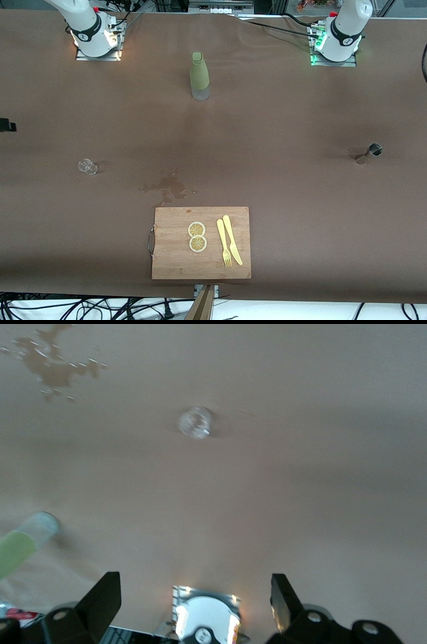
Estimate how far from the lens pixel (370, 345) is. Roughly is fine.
0.41 m

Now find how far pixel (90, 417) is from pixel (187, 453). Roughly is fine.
0.22 m

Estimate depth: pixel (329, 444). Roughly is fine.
0.50 m

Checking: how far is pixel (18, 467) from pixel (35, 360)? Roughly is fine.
0.27 m

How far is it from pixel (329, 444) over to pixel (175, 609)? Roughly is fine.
0.65 m

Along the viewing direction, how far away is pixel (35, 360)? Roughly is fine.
0.50 m

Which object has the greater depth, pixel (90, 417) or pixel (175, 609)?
Pixel (175, 609)

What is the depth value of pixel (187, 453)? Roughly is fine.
0.55 m

